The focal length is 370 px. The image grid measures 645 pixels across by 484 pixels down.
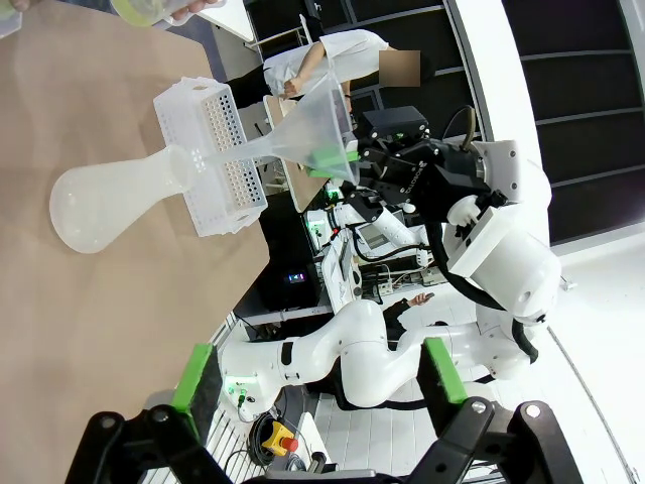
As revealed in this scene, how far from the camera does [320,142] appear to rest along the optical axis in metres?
0.27

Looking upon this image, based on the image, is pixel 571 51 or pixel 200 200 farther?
pixel 571 51

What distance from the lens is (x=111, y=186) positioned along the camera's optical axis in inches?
12.52

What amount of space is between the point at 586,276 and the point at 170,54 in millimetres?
4754

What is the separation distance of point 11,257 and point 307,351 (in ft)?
2.10

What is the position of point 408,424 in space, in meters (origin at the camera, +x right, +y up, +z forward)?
(0.723, -1.458, 2.739)

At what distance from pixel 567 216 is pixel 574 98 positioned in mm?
1588

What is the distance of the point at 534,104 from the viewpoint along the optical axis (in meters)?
3.71

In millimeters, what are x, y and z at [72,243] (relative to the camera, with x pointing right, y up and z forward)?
(-277, 6, 339)

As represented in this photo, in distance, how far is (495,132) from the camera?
3931 millimetres

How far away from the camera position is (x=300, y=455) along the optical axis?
1.01 m

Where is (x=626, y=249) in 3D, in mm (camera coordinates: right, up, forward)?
(4214, -13, 3780)

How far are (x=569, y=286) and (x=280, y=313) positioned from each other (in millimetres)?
3481

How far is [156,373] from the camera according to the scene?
0.44 metres

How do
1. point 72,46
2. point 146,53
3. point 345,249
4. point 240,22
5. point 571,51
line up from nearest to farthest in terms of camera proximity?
point 72,46 < point 146,53 < point 240,22 < point 345,249 < point 571,51

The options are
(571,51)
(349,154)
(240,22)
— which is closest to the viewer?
(349,154)

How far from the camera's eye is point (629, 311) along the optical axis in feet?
9.29

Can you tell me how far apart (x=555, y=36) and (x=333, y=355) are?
474.7 cm

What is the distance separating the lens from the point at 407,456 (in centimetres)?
243.5

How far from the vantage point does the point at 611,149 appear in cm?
364.4

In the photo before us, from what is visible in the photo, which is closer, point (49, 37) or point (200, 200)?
point (49, 37)

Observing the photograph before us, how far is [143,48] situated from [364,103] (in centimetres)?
417.5

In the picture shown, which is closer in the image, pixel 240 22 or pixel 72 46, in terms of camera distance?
pixel 72 46
